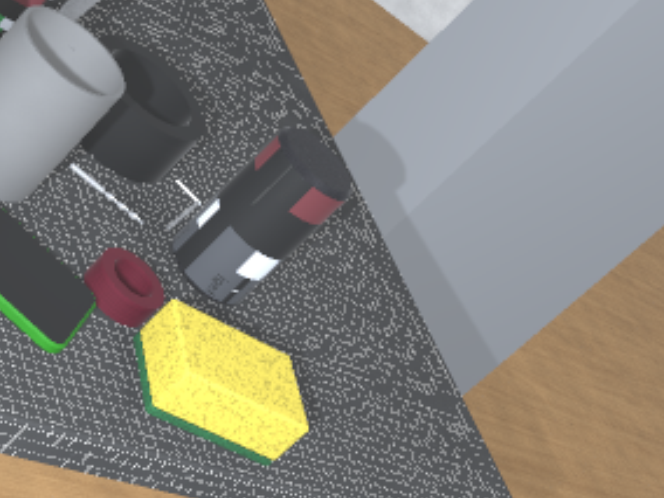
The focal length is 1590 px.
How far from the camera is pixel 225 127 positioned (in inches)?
52.05

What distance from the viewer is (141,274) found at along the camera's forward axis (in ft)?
3.376

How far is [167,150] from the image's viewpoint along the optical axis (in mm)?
1131

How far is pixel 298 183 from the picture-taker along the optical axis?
105.4 cm

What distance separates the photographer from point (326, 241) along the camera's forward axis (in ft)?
4.302

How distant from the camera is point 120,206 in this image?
1100mm

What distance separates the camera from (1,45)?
38.06 inches

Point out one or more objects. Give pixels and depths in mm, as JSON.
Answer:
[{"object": "sponge", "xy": [218, 384], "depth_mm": 956}, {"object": "can", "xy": [260, 216], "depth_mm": 1068}]

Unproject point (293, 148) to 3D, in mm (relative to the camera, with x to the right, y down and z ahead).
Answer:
(-26, -67, 1060)

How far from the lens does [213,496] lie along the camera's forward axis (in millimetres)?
992
